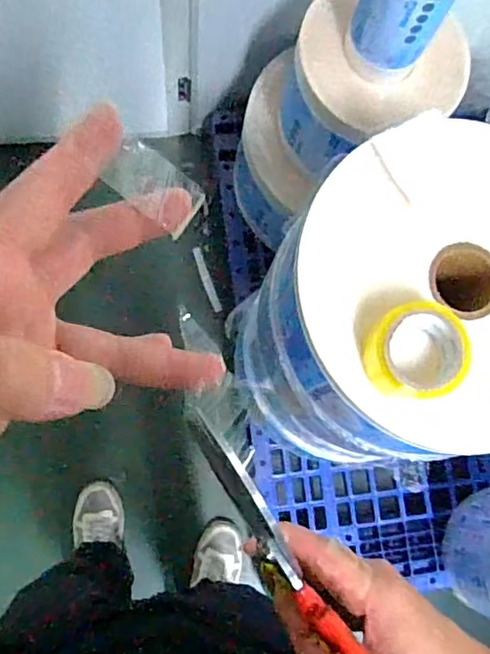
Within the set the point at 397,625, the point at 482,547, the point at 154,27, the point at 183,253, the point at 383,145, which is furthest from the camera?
the point at 183,253

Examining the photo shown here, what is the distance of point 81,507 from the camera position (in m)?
1.223

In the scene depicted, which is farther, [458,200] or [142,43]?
[142,43]

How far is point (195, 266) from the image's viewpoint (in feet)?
4.868

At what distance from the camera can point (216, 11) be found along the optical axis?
1123 mm

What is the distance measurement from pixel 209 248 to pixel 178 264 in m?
0.119

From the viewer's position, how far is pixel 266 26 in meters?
1.138

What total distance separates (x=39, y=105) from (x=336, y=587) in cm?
124.9

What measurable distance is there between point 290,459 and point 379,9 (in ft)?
2.664

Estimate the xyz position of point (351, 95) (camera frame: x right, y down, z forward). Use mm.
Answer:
(168, -357, 963)

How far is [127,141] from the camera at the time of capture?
1484 millimetres

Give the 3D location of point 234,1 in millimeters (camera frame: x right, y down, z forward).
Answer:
(-18, -568, 1105)

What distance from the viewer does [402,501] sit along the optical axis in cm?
122.3

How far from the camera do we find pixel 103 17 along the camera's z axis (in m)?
1.133

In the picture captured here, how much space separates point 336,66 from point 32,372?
0.905m

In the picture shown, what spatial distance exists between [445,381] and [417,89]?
558 mm

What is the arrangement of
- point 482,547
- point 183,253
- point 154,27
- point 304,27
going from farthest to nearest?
point 183,253, point 154,27, point 482,547, point 304,27

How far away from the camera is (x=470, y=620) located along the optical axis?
3.789 ft

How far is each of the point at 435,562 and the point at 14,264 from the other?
1.222 metres

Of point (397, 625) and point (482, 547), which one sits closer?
point (397, 625)

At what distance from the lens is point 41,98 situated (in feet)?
4.179

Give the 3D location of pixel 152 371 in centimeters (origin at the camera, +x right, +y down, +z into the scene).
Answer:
(-3.7, 1.9, 23.8)

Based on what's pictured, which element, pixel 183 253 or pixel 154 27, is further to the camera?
pixel 183 253
